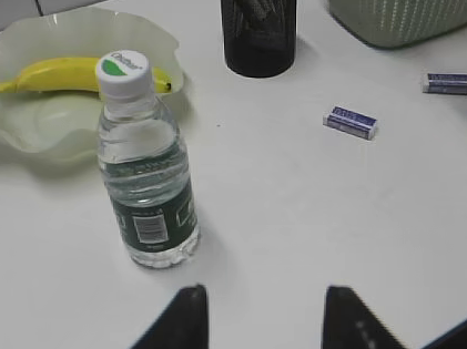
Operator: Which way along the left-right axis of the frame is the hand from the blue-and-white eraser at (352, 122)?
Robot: Left.
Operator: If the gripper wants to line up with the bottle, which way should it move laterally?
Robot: Left.
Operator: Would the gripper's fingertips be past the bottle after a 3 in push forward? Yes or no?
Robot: No.
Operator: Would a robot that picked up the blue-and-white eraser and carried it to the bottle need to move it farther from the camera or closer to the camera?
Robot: Closer.
